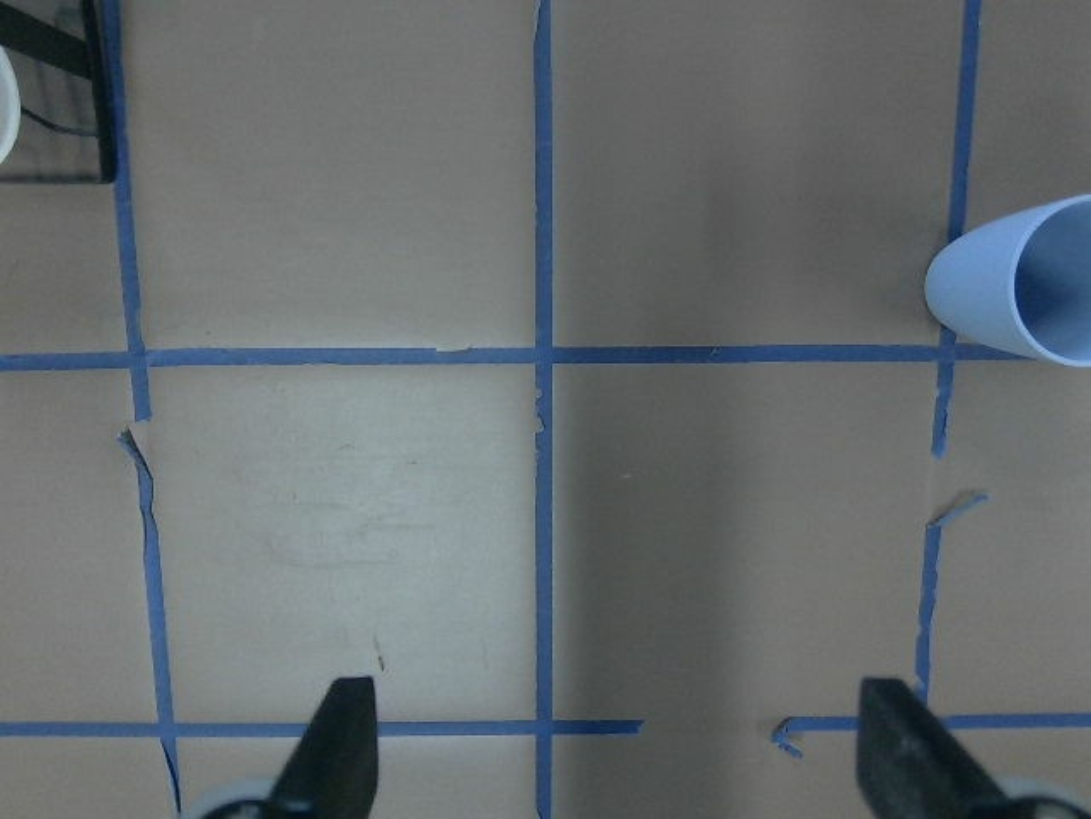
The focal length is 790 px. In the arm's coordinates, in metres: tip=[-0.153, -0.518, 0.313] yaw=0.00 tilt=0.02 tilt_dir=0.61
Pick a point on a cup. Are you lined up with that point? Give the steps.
Cup: at (1010, 285)
Spot straight below the gripper: (565, 455)
Gap right in the image ≈ 0.200 m
Gap up in the image ≈ 0.091 m
Image right, in the arm's axes = (cos(yaw), sin(yaw)) = (cos(0.00), sin(0.00)) = (1.000, 0.000)
Image up, in the arm's axes = (-sin(yaw), cos(yaw)) = (0.000, 1.000)
Move = gap right · image right + gap up · image up = 0.200 · (1.000, 0.000) + 0.091 · (0.000, 1.000) = (0.200, 0.091) m
New position = tip + move = (-0.153, -0.518) + (0.200, 0.091) = (0.047, -0.427) m
Distance to move = √(0.200² + 0.091²) = 0.220 m
Lined up (within 0.02 m)? 0.220 ≥ 0.02, so no
